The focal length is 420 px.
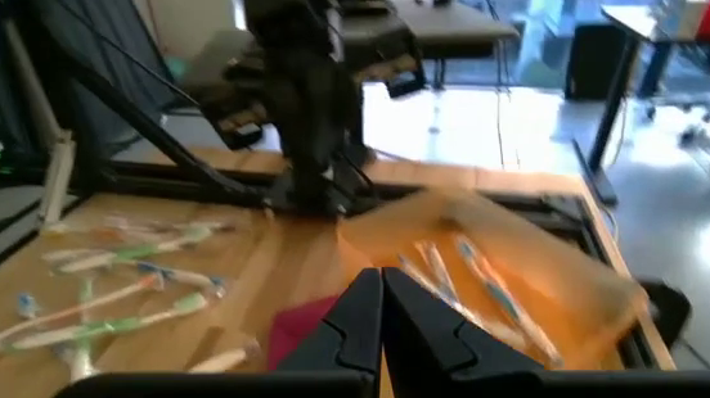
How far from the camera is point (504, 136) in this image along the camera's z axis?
9.405 ft

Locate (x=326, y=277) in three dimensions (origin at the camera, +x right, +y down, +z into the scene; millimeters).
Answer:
(-34, 94, 491)

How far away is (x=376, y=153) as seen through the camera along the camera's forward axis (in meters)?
0.735

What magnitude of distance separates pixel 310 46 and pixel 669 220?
2.337 m

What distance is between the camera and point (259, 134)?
374 mm

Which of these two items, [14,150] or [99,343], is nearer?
[99,343]

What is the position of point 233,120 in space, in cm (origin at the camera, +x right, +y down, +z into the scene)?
(-10.5, -6.8, 35.7)

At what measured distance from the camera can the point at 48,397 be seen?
14.22 inches

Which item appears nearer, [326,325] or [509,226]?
[326,325]

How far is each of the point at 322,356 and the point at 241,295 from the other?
43.3 centimetres

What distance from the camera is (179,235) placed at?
0.549m

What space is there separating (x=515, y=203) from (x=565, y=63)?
11.013ft

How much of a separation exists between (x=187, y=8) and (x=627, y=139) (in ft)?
11.318

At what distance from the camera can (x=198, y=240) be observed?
54.4 centimetres

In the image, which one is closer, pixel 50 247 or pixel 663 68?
pixel 50 247

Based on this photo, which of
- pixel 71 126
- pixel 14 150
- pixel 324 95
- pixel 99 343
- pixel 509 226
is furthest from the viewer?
pixel 14 150

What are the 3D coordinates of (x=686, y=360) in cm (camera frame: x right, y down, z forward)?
(109.8, 53.6, 137.3)

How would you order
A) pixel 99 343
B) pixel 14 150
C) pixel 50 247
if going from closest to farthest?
pixel 99 343, pixel 50 247, pixel 14 150

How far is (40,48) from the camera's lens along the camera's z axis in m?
0.546

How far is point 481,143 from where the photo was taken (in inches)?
110.12

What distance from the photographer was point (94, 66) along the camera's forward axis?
0.571 m

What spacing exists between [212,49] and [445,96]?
2.682 m

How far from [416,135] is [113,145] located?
2423 mm
